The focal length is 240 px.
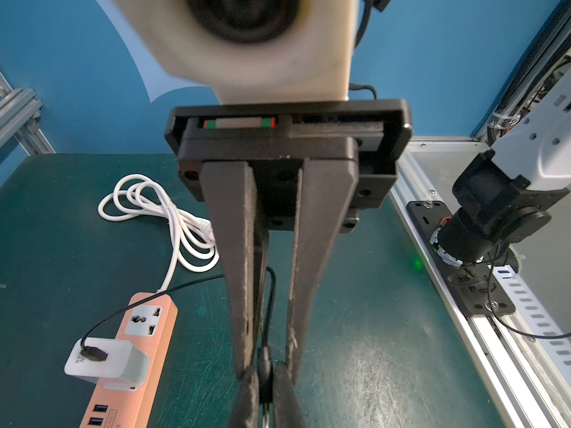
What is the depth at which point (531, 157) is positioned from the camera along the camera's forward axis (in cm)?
27.4

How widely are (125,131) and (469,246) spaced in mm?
620

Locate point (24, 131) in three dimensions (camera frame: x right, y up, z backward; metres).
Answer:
(-0.478, 0.142, -0.407)

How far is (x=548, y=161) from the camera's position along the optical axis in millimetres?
264

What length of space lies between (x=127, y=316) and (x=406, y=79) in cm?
60.6

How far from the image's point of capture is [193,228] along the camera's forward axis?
1.172ft

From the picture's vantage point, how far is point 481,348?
0.316m

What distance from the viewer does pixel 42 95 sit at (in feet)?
1.334

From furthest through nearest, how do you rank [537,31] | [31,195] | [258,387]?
[537,31] > [31,195] > [258,387]

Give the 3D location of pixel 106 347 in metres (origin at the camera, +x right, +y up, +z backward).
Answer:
(-0.157, -0.110, -0.190)

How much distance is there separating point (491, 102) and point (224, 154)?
709 mm

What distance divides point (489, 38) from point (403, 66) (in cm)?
15.1

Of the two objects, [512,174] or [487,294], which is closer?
[512,174]

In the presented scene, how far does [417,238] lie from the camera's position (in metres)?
0.409

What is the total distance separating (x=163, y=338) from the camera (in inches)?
9.72

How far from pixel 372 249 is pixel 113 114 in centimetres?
52.3

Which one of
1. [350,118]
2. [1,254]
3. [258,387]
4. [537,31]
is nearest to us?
[258,387]

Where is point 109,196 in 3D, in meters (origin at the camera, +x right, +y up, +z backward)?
(-0.299, 0.027, -0.383)

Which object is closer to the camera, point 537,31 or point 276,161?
point 276,161

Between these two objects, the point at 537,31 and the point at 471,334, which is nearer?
the point at 471,334

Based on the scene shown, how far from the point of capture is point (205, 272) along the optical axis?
12.67 inches

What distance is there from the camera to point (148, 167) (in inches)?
17.60

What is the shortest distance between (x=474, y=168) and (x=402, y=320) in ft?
0.668
